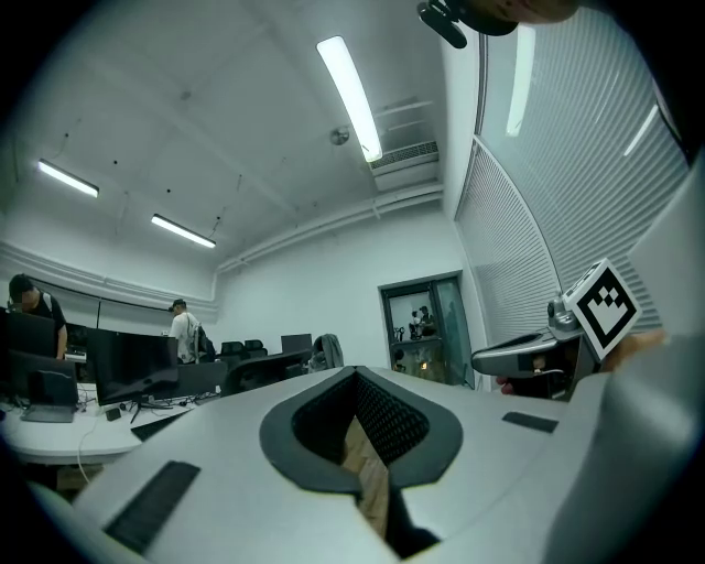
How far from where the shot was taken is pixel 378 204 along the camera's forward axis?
7.155ft

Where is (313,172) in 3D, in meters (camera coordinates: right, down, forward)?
(-0.592, -1.697, 2.211)

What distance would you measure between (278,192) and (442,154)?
2.494 meters

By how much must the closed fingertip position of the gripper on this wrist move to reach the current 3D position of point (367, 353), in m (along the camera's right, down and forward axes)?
(0.206, 0.942, 2.165)

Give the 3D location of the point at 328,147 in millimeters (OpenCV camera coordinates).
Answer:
(-317, -1842, 1849)

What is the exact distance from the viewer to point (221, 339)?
3.445 meters

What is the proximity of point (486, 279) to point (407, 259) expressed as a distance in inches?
43.68

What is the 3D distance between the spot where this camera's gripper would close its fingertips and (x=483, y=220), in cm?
181.6

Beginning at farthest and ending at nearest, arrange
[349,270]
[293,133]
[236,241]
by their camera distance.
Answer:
1. [236,241]
2. [349,270]
3. [293,133]

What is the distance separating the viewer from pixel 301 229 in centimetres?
261.6

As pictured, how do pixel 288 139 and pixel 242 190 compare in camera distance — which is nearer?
pixel 288 139

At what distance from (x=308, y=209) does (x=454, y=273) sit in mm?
2753

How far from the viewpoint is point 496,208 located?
101.2 centimetres

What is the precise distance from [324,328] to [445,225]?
2.460 m

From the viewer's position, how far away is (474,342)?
6.228 feet

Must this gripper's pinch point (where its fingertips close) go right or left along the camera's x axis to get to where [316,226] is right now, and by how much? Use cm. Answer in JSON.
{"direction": "left", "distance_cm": 57.9}

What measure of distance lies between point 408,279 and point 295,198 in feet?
7.652

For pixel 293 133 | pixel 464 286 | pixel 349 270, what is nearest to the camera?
pixel 293 133

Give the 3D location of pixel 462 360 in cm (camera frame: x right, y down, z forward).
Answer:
(163.8, 115.2, 209.1)

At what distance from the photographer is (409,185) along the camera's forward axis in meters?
2.152

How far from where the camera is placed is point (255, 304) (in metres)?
3.226

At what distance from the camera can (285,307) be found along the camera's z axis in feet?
9.600

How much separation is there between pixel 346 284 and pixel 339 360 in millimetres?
1335

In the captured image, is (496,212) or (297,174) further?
(297,174)

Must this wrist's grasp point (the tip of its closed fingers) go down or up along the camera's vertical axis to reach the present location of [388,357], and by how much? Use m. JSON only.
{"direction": "down", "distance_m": 0.991}

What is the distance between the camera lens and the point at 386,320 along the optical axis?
2462 millimetres
